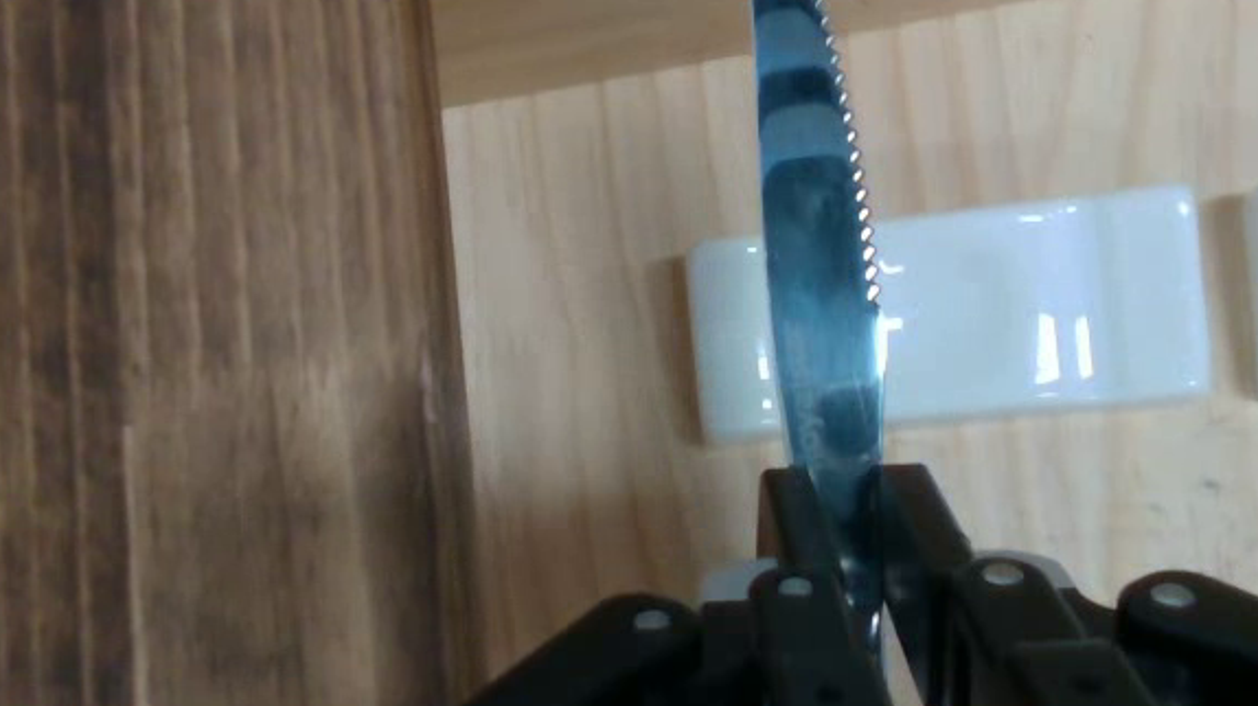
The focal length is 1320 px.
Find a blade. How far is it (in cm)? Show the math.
Position in the image: (820, 255)
Edges: (769, 264), (873, 254)
Size in the image = √((873 − 769)² + (264 − 254)²) = 104 px
True size ≈ 1.5 cm
Depth = focal length × true size / size in the image = 1320 × 1.5 / 104 = 19.0 cm
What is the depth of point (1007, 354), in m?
0.273
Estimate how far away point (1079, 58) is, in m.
0.296
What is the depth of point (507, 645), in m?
0.299
